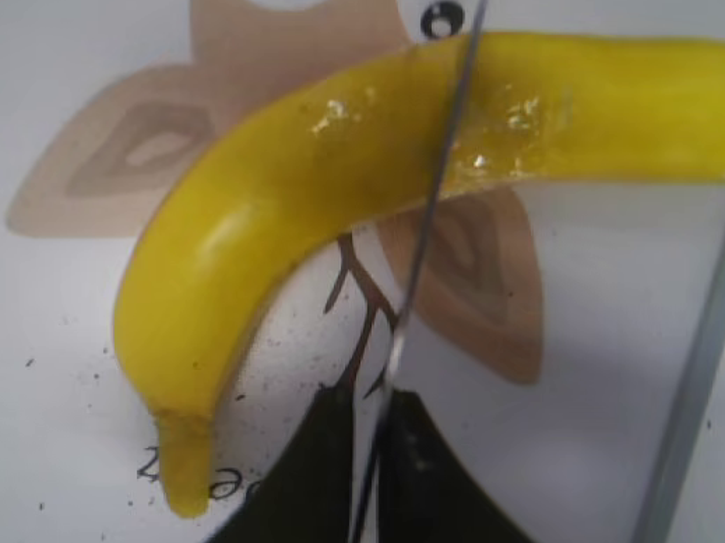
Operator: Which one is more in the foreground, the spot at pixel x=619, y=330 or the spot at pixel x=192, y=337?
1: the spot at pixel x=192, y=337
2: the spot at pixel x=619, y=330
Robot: 1
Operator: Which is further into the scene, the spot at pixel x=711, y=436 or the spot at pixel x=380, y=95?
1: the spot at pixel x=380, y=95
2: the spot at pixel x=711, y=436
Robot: 2
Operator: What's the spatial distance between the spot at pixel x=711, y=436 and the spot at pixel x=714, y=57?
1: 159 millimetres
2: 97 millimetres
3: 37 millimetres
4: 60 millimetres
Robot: 2
